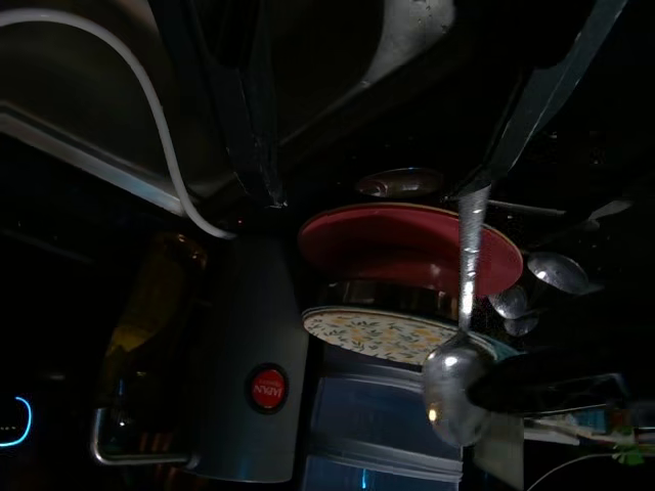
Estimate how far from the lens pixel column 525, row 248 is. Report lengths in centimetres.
It's roughly 38.0 cm from the lens.
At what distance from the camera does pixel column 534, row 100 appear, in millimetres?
Its depth is about 75 mm.
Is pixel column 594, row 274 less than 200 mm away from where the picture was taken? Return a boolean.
False
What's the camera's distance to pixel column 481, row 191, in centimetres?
Its depth is about 11.0 cm.
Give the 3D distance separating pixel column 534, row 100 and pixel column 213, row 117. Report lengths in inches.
I get 2.4 in.
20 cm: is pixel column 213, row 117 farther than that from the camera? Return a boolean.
False
